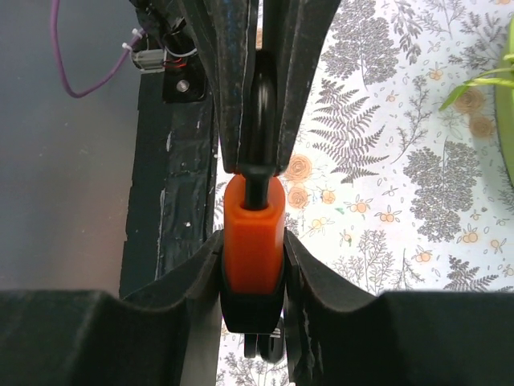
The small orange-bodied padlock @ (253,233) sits 59 mm from the gripper's fingertips.
